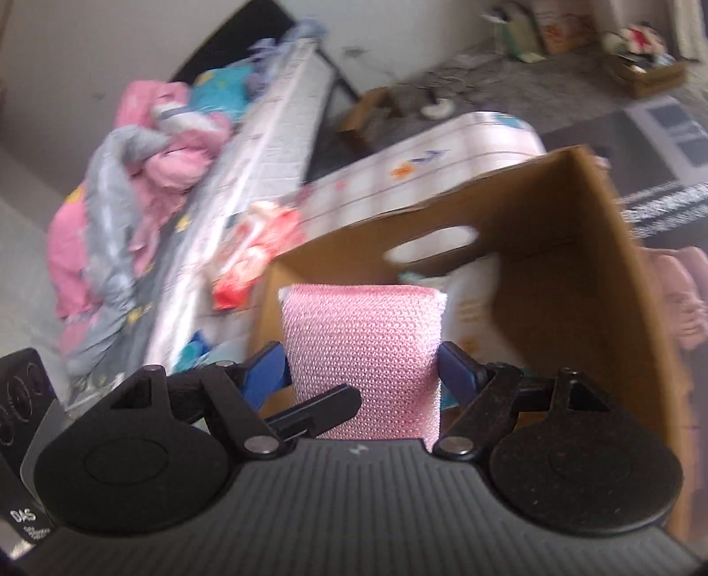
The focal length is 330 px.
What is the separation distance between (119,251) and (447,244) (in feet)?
3.24

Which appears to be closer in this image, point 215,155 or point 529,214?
point 529,214

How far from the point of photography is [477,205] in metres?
0.23

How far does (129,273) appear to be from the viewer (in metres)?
0.89

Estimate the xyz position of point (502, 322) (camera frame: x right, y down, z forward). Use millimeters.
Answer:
(124, 45, 266)

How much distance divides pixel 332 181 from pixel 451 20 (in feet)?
4.68

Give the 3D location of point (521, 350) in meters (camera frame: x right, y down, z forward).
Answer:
(0.133, 0.066, 0.244)

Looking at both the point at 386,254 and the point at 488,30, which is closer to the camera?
the point at 386,254

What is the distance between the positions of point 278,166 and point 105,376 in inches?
35.68

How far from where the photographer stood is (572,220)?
0.23 metres

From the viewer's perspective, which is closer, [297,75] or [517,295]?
[517,295]

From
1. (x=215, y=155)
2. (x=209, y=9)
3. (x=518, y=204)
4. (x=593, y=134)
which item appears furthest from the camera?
(x=209, y=9)

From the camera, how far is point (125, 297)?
2.897ft

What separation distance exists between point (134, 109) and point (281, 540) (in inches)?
59.36

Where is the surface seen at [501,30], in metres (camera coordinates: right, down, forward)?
(0.625, -1.052, 1.074)

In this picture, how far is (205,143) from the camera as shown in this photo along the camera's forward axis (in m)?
0.99

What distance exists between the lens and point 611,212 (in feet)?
0.49

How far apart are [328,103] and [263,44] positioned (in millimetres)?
494

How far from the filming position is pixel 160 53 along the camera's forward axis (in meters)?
1.45

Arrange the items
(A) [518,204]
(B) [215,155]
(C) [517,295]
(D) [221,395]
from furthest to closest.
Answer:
(B) [215,155]
(C) [517,295]
(A) [518,204]
(D) [221,395]

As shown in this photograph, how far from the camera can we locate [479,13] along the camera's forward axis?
3.974 ft

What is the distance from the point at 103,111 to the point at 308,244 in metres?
2.69

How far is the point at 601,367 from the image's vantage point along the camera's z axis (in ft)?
0.64
